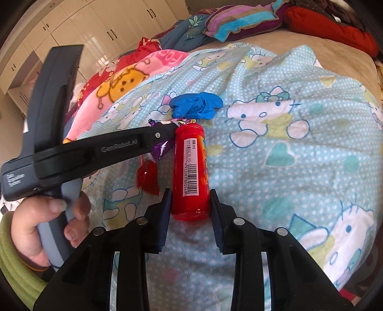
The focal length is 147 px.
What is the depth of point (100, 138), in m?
0.073
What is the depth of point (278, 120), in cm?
14.1
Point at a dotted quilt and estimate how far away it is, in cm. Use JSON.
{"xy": [287, 155], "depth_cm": 11.1}
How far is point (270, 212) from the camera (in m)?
0.091
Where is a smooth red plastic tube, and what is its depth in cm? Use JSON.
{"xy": [190, 167], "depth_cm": 11.9}
